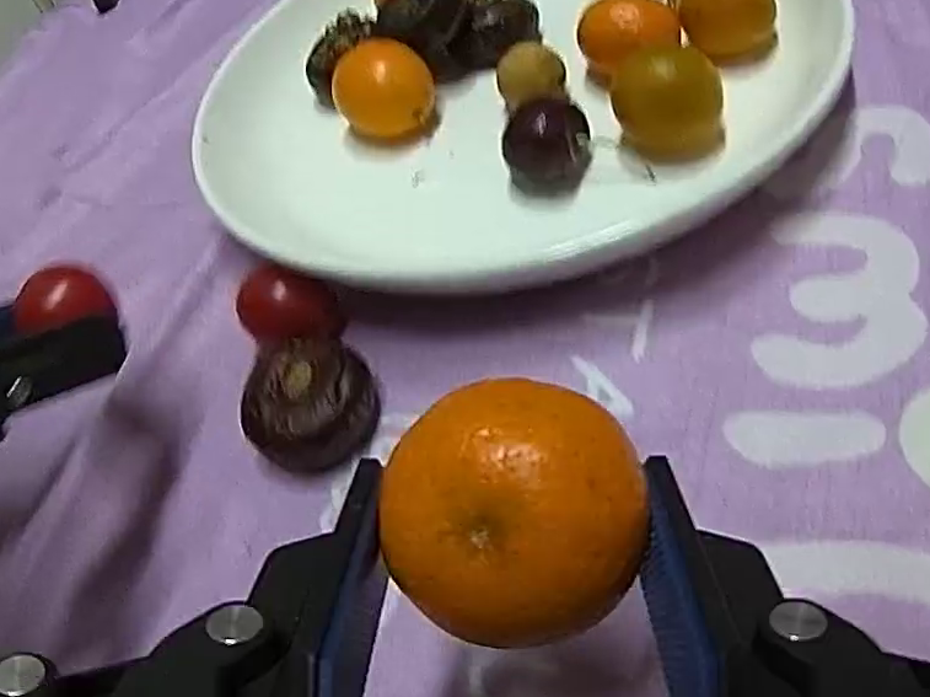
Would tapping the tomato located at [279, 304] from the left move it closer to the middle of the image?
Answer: Yes
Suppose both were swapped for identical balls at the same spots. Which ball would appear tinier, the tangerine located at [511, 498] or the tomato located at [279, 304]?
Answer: The tomato
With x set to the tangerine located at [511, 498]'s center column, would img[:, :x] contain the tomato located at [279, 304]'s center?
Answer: Yes
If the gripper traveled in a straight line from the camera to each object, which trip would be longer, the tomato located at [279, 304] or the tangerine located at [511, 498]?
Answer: The tomato
